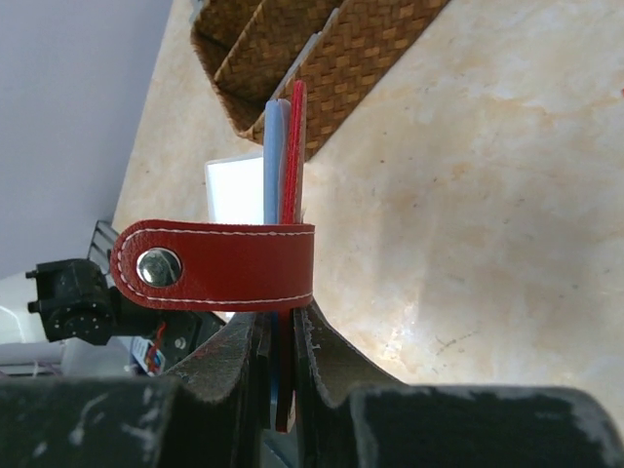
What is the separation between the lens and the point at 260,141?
14.17 inches

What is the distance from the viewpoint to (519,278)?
0.264 m

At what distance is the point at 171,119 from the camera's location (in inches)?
24.66

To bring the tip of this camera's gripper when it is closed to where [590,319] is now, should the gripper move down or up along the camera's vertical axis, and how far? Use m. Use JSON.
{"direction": "down", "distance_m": 0.025}

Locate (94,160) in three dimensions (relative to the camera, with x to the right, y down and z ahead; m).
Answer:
(-0.382, -0.129, 0.721)

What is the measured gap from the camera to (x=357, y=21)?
30.8cm

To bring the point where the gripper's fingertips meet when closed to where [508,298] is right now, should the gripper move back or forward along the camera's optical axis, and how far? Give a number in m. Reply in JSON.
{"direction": "forward", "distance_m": 0.118}

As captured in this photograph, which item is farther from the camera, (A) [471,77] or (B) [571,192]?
(A) [471,77]

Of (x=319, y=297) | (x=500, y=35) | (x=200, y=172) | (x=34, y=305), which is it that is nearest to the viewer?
(x=500, y=35)

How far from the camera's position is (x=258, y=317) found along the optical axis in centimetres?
11.0

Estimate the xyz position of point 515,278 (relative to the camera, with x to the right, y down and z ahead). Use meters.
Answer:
(0.126, 0.028, 0.266)

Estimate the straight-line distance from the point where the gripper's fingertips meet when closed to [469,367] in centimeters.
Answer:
18.2

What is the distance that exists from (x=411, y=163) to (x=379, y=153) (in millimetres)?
33

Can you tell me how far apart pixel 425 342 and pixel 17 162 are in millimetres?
675

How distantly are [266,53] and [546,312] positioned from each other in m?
0.320

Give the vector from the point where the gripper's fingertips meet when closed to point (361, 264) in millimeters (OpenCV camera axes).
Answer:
(50, 4, 198)

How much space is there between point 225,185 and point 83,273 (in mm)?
327

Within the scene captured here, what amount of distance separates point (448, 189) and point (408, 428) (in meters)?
0.291

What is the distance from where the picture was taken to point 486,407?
33 millimetres

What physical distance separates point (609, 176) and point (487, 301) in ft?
0.325

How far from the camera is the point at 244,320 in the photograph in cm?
10.8

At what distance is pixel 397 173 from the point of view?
1.105 feet

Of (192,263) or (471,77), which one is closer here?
(192,263)

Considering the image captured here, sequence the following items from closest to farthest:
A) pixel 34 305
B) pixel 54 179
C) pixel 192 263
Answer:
pixel 192 263 < pixel 34 305 < pixel 54 179

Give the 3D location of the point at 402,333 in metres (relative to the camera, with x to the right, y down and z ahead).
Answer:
(0.066, 0.073, 0.312)

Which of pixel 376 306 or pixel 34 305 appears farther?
pixel 34 305

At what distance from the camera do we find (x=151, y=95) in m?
0.688
